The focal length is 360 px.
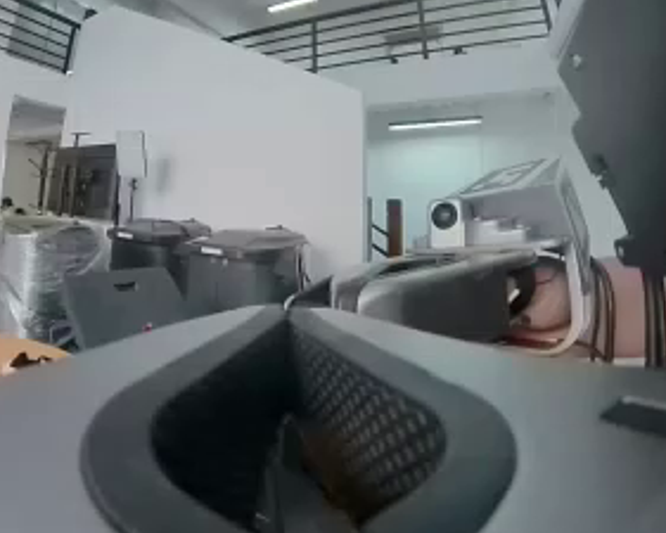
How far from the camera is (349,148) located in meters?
2.90

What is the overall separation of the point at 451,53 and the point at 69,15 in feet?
26.42

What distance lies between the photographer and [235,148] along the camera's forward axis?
10.673 feet

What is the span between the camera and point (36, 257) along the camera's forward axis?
5.360 feet

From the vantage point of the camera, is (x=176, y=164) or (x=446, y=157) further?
(x=446, y=157)

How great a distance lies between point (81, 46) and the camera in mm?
4032

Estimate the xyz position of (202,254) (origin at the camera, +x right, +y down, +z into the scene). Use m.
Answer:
(-0.815, -0.045, 2.220)

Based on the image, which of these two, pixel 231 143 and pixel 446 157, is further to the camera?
pixel 446 157

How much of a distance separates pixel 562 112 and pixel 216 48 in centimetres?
523.1

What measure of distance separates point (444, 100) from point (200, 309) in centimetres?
383.3

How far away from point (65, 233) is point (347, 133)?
88.42 inches

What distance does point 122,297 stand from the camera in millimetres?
1593

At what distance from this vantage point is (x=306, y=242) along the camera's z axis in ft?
8.59

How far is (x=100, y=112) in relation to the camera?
3932mm

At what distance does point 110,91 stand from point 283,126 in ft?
9.41

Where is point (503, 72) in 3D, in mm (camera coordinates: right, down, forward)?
(2225, -2232, 3822)

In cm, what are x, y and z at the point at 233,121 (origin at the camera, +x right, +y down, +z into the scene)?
(-98.7, -139.0, 323.0)

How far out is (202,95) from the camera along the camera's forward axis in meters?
3.32

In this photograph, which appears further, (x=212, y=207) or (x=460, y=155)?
(x=460, y=155)

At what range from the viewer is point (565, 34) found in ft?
9.66

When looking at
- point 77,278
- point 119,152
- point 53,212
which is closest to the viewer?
point 77,278

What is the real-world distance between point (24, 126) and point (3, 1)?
4.38 meters

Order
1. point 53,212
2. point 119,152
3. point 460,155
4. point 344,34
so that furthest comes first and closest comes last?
point 460,155, point 344,34, point 53,212, point 119,152
